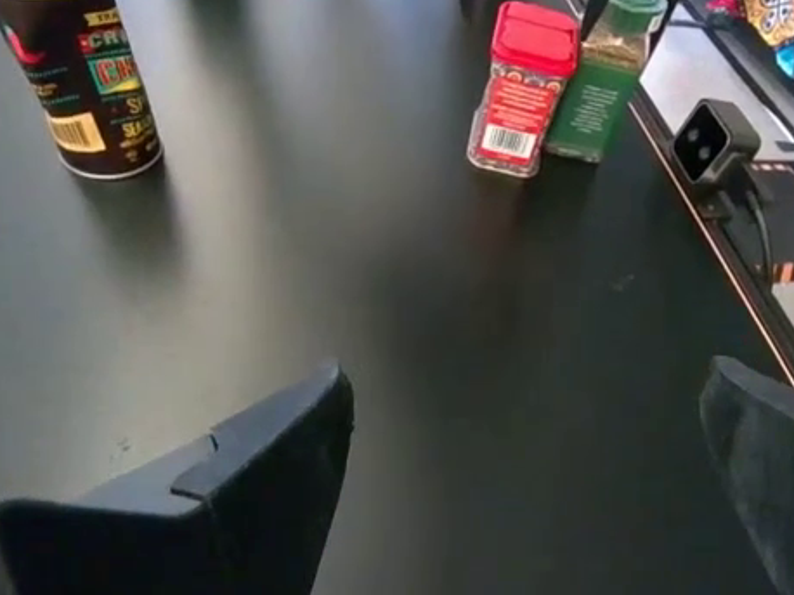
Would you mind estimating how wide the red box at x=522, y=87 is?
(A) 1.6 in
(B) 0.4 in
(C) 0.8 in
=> (A) 1.6 in
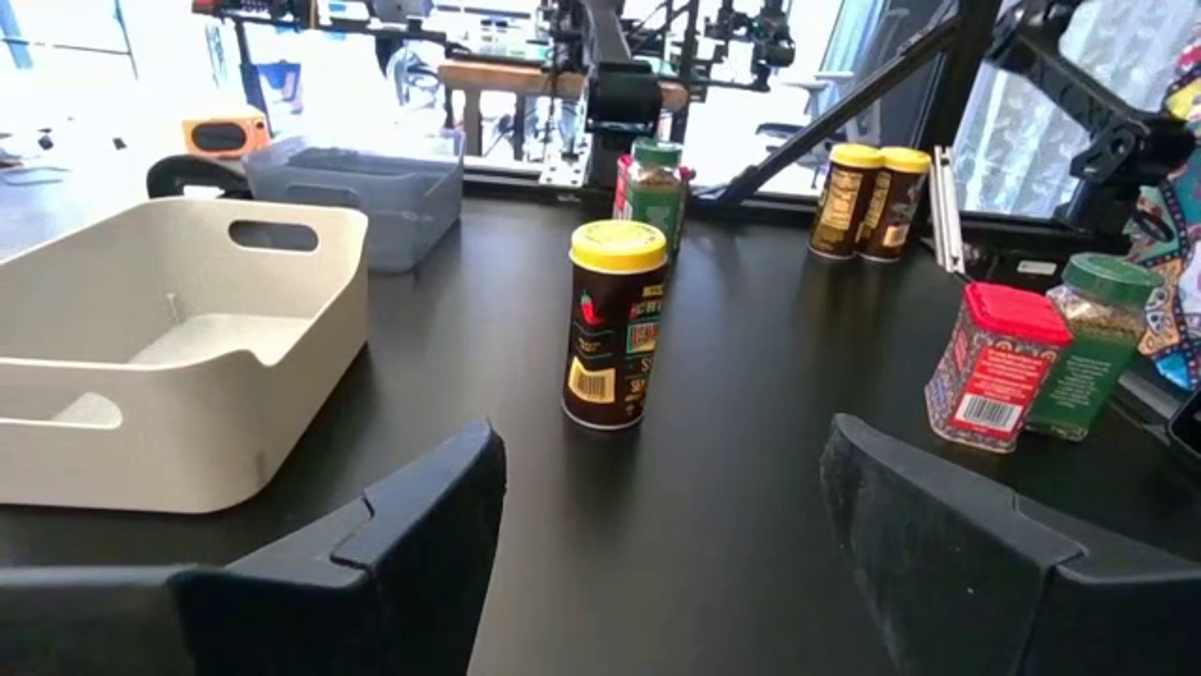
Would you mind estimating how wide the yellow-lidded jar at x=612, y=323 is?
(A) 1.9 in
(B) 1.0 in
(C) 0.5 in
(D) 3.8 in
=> (A) 1.9 in
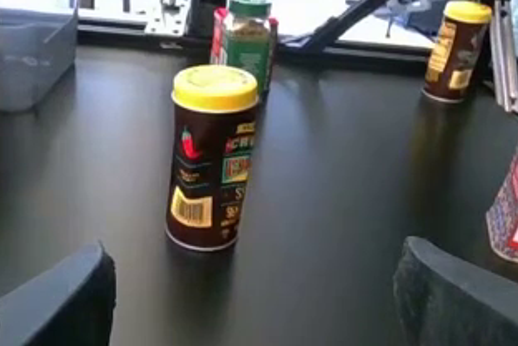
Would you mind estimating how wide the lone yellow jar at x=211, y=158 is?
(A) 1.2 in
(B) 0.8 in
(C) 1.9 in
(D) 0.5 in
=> (C) 1.9 in
